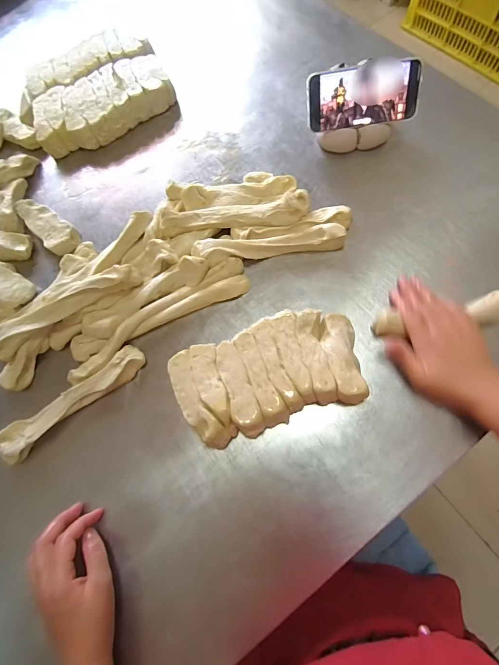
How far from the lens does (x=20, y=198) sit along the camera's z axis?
21.32 inches

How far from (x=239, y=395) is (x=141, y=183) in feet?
1.276

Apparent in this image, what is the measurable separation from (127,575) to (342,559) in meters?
0.243

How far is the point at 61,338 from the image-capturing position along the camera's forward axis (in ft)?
1.555

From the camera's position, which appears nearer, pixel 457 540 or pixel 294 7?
pixel 294 7

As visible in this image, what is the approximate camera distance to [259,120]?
0.561 m

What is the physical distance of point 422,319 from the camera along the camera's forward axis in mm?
406

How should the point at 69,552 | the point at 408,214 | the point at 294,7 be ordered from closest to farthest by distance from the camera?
the point at 69,552, the point at 408,214, the point at 294,7

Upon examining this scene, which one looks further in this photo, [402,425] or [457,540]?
[457,540]

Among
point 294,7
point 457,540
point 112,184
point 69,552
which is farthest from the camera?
point 457,540

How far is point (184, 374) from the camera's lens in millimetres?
412

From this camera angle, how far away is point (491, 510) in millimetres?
966

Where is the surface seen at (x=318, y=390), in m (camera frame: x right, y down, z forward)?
(0.077, 0.065, 0.388)

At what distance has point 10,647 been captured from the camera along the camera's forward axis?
811 mm

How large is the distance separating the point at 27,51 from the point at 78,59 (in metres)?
0.230

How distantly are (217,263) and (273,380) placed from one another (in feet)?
0.592

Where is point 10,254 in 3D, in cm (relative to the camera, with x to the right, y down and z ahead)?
(-35.5, -11.7, 50.2)

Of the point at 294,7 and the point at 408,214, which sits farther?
the point at 294,7

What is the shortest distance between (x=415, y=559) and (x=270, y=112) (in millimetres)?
732

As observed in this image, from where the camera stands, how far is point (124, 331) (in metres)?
0.454

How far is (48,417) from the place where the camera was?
44.1cm

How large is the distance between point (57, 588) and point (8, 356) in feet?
0.897

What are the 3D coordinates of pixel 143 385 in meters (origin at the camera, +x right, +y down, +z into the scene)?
(-0.141, 0.069, 0.457)
